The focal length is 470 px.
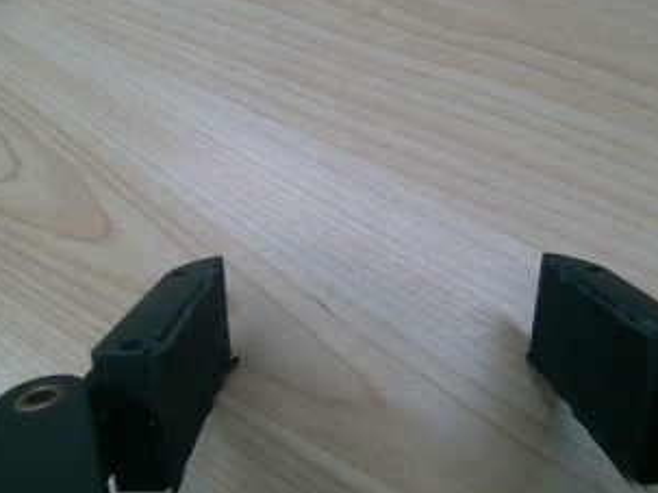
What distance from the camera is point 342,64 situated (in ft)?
0.512

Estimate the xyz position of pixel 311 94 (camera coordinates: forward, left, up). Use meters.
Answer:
(0.149, 0.005, 0.048)

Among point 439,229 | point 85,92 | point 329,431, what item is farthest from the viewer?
point 85,92

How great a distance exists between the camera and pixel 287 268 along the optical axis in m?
0.118

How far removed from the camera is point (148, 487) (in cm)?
6.4

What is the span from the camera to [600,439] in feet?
0.232

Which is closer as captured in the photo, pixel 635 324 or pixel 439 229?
pixel 635 324

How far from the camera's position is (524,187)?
0.129 metres

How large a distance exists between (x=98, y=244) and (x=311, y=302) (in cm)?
5.8

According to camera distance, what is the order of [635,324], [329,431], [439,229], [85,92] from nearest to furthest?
[635,324]
[329,431]
[439,229]
[85,92]

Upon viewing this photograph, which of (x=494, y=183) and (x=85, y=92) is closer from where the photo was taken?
(x=494, y=183)

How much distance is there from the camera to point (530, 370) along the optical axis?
0.341 feet

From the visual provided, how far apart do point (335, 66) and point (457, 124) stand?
0.148 ft

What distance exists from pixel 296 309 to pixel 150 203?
0.051 m

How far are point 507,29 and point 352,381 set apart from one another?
5.30 inches

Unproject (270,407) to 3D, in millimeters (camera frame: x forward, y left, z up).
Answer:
(101, 13, -35)

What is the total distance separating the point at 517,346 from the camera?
0.350 feet

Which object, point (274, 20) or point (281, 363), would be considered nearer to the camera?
point (281, 363)

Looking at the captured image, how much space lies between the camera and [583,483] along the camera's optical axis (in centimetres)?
9.2

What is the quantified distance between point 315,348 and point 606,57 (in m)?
0.138

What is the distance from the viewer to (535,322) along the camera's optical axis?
0.088 meters

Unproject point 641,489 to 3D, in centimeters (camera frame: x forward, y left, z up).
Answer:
(9.1, -6.2, -4.8)
